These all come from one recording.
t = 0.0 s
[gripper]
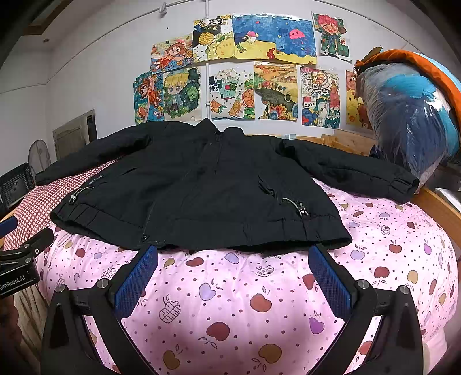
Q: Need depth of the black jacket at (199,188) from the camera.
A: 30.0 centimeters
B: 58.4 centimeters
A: A
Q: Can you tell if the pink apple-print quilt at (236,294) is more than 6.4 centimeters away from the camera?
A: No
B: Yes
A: B
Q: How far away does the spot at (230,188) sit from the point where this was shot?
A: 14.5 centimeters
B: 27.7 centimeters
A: B
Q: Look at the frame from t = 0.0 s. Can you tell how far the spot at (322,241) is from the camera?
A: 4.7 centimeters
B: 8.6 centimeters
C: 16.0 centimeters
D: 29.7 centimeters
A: C
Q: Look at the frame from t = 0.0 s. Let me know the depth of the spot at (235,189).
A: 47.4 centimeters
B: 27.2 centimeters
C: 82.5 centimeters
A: B
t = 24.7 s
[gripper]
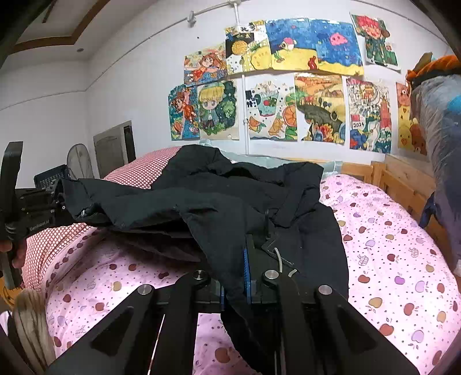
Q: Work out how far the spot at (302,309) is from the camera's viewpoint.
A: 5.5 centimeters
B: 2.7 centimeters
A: A
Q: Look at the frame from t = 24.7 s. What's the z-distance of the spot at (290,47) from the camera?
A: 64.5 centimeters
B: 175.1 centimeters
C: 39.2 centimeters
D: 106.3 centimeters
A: A
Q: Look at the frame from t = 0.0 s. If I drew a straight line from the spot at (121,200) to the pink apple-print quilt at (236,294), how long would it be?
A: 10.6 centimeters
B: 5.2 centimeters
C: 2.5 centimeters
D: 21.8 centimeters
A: D
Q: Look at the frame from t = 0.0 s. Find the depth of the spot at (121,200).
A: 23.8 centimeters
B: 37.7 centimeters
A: A
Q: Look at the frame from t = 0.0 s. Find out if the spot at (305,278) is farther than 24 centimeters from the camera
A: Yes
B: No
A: B
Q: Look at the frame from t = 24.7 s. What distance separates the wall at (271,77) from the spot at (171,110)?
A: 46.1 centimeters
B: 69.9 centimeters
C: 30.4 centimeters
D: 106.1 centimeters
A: B
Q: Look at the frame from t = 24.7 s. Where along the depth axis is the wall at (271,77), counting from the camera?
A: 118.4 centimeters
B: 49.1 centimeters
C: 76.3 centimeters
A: C
